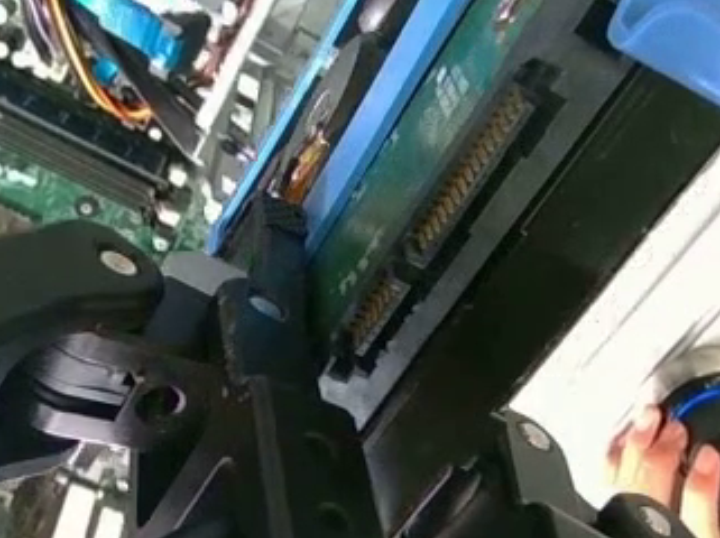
Of the spot at x=131, y=160 and the spot at x=95, y=489, the camera is closer to the spot at x=131, y=160.
The distance between the lens and the spot at x=490, y=7 is 12.8 cm.
For the spot at x=420, y=503 versus the spot at x=41, y=523, the deeper object is the spot at x=41, y=523.
